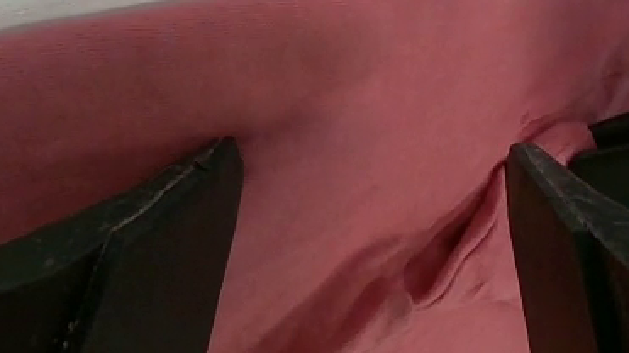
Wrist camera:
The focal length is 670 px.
> Please find the distance between the cloth located at (375, 90) and the gripper's fingertips. Answer in a sentence.
Measured from the fingertips, the cloth located at (375, 90) is 3.0cm away.
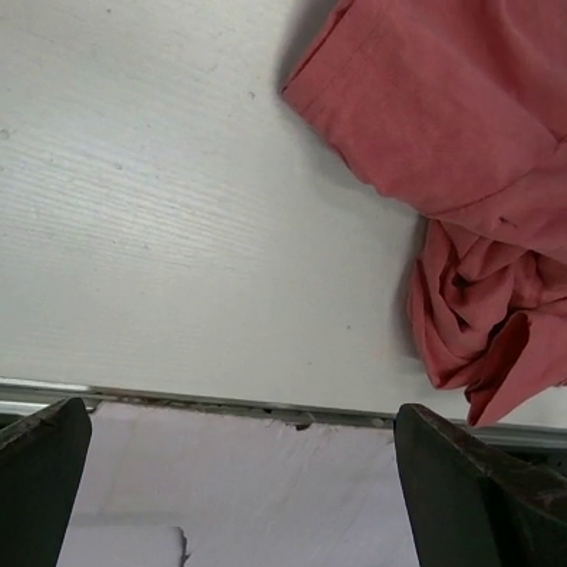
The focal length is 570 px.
> Please find the distance between the cloth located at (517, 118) and the gripper's fingertips. Tell me briefly.
Measured from the fingertips, the cloth is 26.1cm away.
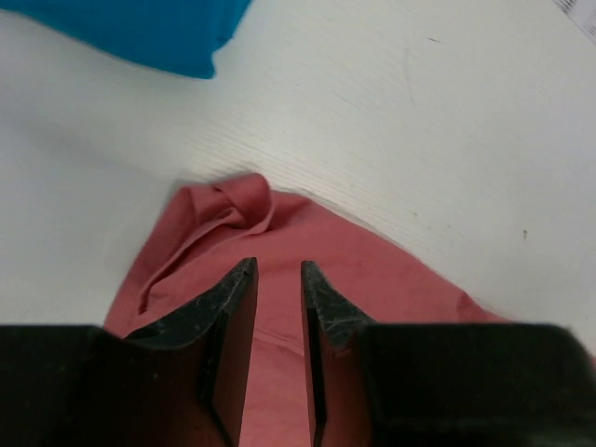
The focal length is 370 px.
> Please find the distance between the cloth located at (211, 225) and the gripper's fingertips. Answer in a sentence.
Measured from the fingertips, the cloth located at (211, 225) is 8.9cm away.
